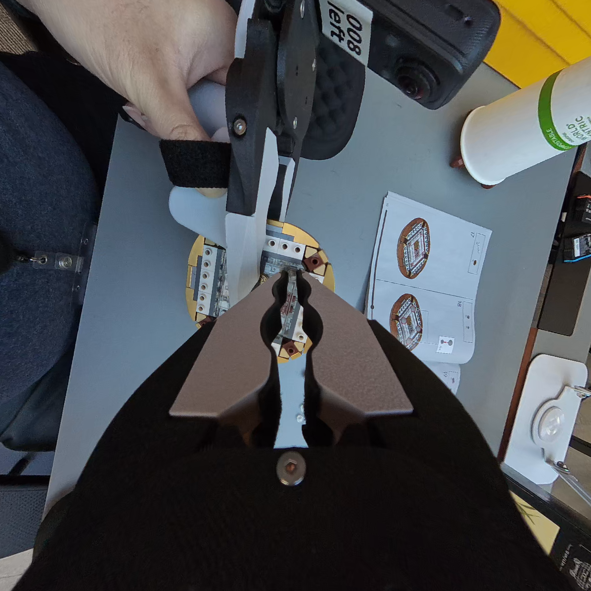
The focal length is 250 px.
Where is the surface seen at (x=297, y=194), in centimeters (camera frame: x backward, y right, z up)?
(-25.5, 0.2, 10.4)

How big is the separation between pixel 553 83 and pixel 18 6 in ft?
1.257

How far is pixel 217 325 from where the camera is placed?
0.094 metres

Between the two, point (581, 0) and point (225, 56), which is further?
point (581, 0)

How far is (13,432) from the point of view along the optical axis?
0.883 ft

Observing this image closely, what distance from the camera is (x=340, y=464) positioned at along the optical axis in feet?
0.166

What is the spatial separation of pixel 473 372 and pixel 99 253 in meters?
0.475

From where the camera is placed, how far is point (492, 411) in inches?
15.15

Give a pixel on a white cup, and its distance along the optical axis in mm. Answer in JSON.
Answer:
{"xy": [524, 124], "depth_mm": 240}

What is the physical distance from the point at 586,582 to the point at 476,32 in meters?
0.437

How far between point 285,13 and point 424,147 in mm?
258

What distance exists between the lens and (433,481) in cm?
4.8

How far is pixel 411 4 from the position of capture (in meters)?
0.100

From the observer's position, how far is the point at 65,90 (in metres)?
0.254

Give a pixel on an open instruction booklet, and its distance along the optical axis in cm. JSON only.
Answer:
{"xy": [425, 281], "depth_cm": 31.6}

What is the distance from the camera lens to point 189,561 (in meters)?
0.039

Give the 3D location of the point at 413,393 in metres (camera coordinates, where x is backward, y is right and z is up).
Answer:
(-0.069, 0.033, -0.027)

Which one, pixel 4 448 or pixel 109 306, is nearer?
pixel 109 306

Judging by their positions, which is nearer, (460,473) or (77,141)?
(460,473)
